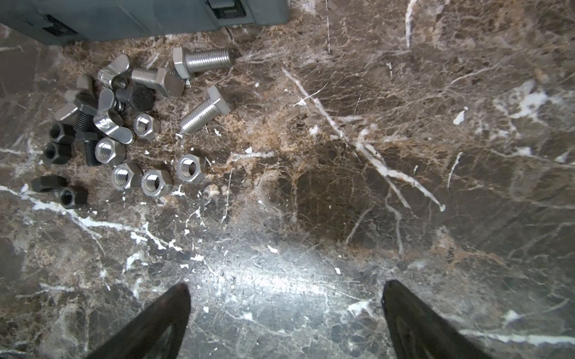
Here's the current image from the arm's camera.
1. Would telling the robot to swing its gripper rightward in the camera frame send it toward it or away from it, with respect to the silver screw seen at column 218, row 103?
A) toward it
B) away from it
B
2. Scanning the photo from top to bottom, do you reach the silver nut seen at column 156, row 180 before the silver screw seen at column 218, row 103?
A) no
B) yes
A
